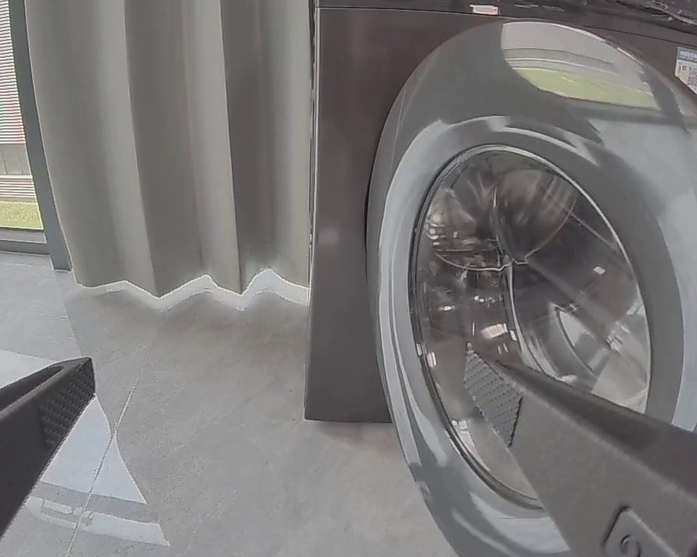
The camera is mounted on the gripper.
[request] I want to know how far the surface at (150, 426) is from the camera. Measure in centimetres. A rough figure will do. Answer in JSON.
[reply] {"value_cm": 72}
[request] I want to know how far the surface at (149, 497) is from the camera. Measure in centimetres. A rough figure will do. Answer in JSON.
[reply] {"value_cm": 61}
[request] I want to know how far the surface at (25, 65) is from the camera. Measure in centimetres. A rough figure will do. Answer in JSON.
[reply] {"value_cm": 69}
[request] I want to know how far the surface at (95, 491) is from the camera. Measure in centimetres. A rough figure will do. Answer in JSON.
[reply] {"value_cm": 59}
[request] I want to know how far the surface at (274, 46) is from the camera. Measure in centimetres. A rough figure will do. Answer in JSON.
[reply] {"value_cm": 75}
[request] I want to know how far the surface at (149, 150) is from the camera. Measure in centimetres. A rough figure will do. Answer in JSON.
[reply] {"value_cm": 79}
